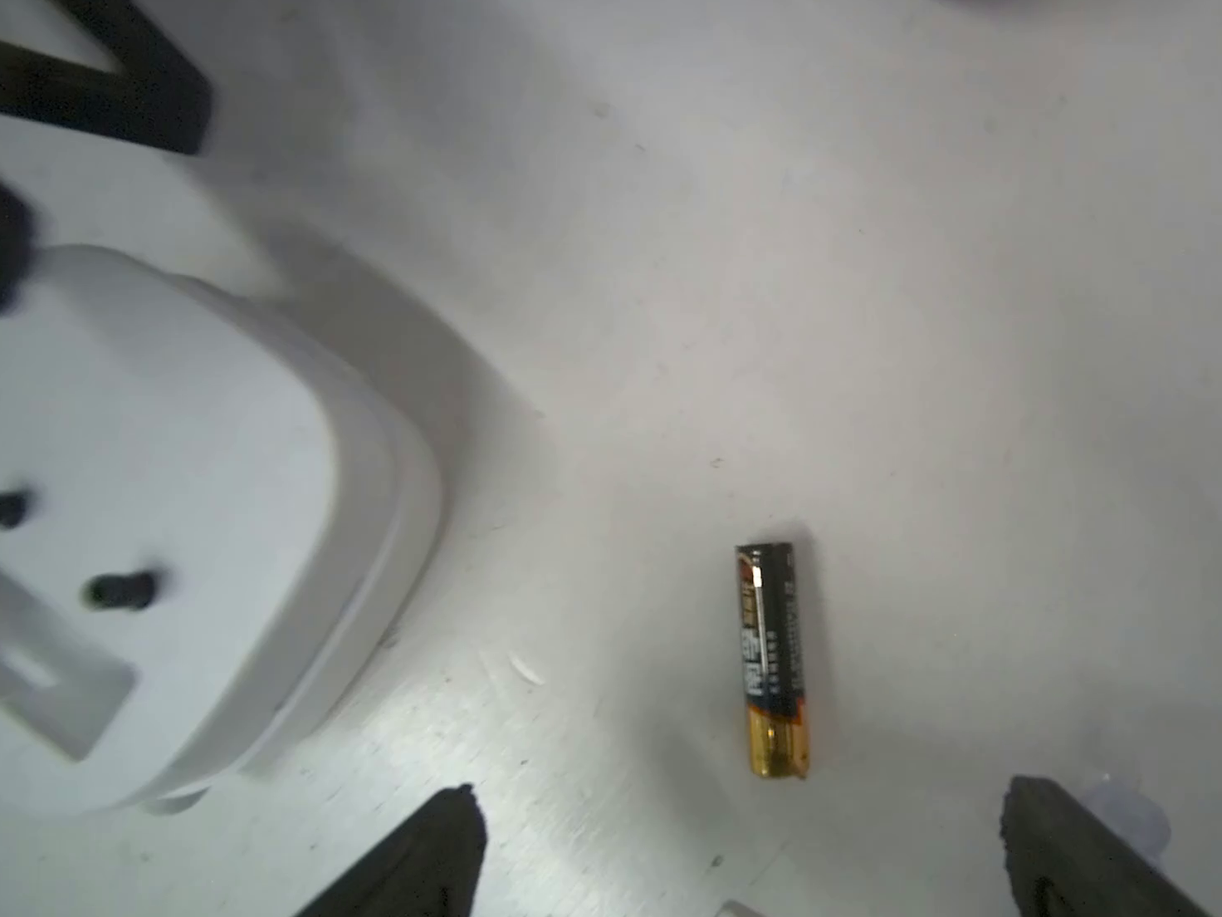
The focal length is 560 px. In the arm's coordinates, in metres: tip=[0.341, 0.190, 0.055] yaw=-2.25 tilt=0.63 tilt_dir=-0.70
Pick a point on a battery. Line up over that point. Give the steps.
Battery: at (774, 656)
Spot straight below the gripper: (701, 728)
Error right in the picture ≈ 0.016 m
Error up in the picture ≈ 0.017 m
Picture right, in the arm's axes = (cos(yaw), sin(yaw)) = (cos(-2.25), sin(-2.25)) = (-0.628, -0.778)
Picture up, in the arm's axes = (-sin(yaw), cos(yaw)) = (0.778, -0.628)
Move = error right × picture right + error up × picture up = 0.016 × (-0.628, -0.778) + 0.017 × (0.778, -0.628) = (0.003, -0.023) m
Target = tip + move = (0.341, 0.190) + (0.003, -0.023) = (0.344, 0.167) m
Distance to move = √(0.003² + (-0.023)²) = 0.023 m
Lined up before the move (within 0.02 m)? 0.023 ≥ 0.02, so no
